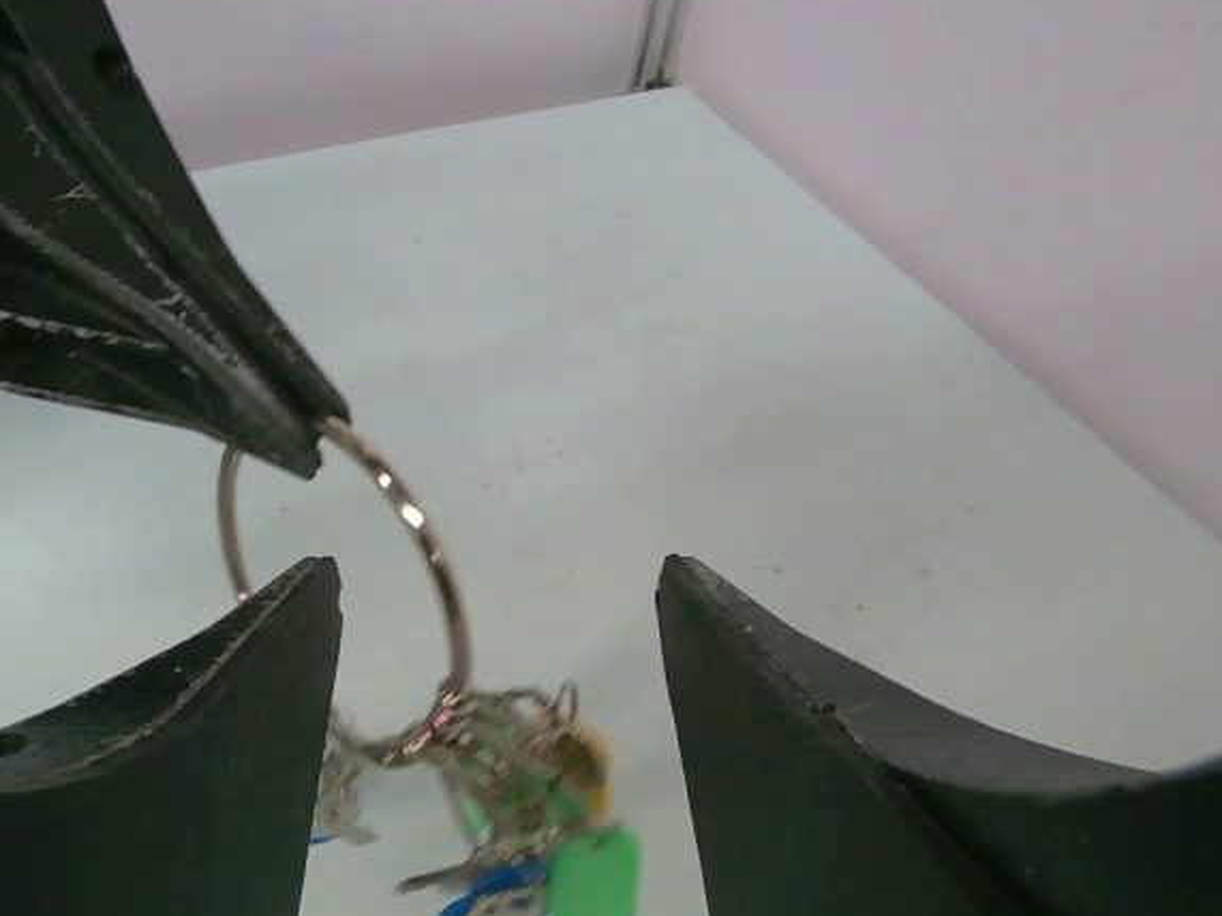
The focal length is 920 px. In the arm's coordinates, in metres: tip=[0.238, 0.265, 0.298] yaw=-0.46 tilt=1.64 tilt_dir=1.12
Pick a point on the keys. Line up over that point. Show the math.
Keys: at (540, 852)
Where the gripper would land: (467, 756)
Error right in the image ~ 0.018 m
Error up in the image ~ -0.011 m
Image right, in the arm's axes = (cos(yaw), sin(yaw)) = (cos(-0.46), sin(-0.46)) = (0.896, -0.444)
Image up, in the arm's axes = (-sin(yaw), cos(yaw)) = (0.444, 0.896)
Move = error right * image right + error up * image up = 0.018 * (0.896, -0.444) + (-0.011) * (0.444, 0.896) = (0.011, -0.018) m
Goal = tip + move = (0.238, 0.265) + (0.011, -0.018) = (0.249, 0.247) m
Distance to move = sqrt(0.011**2 + (-0.018)**2) = 0.021 m
Lined up before the move (within 0.02 m)? 0.021 >= 0.02, so no
